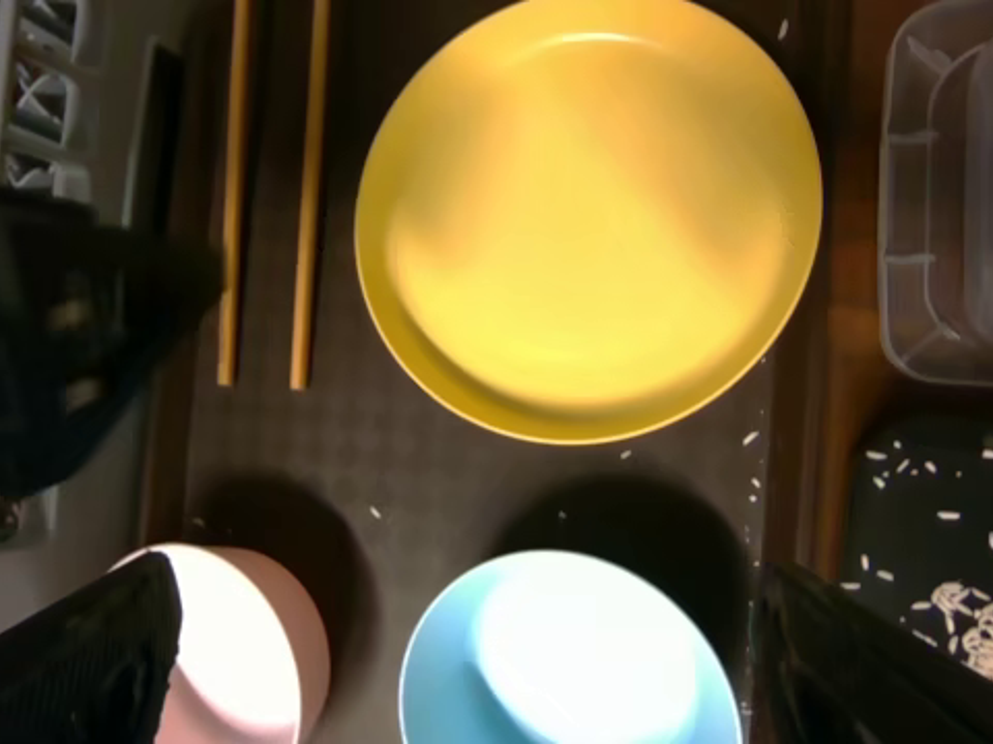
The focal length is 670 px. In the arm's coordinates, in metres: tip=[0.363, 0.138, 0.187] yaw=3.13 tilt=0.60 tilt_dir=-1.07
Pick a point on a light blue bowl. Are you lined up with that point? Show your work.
Light blue bowl: pixel (557, 654)
Spot straight below the gripper: (609, 492)
Offset right in the image ≈ -0.021 m
Offset up in the image ≈ -0.066 m
Image right, in the arm's axes = (cos(yaw), sin(yaw)) = (cos(3.13), sin(3.13)) = (-1.000, 0.012)
Image up, in the arm's axes = (-sin(yaw), cos(yaw)) = (-0.012, -1.000)
Move = offset right · image right + offset up · image up = -0.021 · (-1.000, 0.012) + (-0.066) · (-0.012, -1.000) = (0.022, 0.066) m
New position = tip + move = (0.363, 0.138) + (0.022, 0.066) = (0.385, 0.204) m
Length of the move = √(0.022² + 0.066²) = 0.070 m
Lined up (within 0.02 m)? 0.070 ≥ 0.02, so no
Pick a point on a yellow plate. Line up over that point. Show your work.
Yellow plate: pixel (590, 195)
Spot straight below the gripper: (609, 492)
Offset right in the image ≈ -0.004 m
Offset up in the image ≈ 0.125 m
Image right, in the arm's axes = (cos(yaw), sin(yaw)) = (cos(3.13), sin(3.13)) = (-1.000, 0.012)
Image up, in the arm's axes = (-sin(yaw), cos(yaw)) = (-0.012, -1.000)
Move = offset right · image right + offset up · image up = -0.004 · (-1.000, 0.012) + 0.125 · (-0.012, -1.000) = (0.003, -0.125) m
New position = tip + move = (0.363, 0.138) + (0.003, -0.125) = (0.366, 0.013) m
Length of the move = √(0.003² + (-0.125)²) = 0.125 m
Lined up already (within 0.02 m)? 0.125 ≥ 0.02, so no
